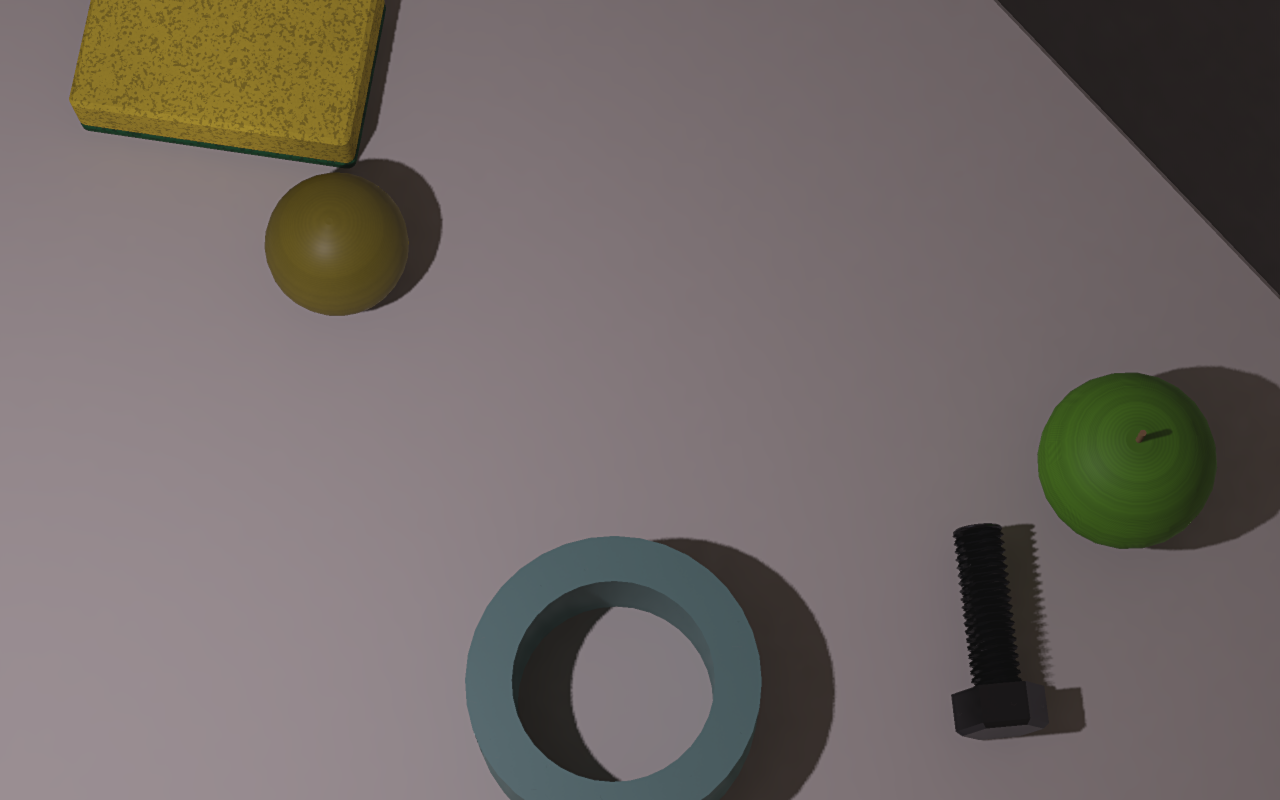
Query: From this vantage point, how far off is the ball located at 336,244 (mm)? Leave out the unit.
Result: 1177
Query: what is distance of the surface at 582,666 to the camera
In mm, please. Leave out the unit.
Result: 1188
Query: Looking at this photo, what's the depth of the bolt located at 991,645 (mm)? Leave out the unit.
Result: 1164
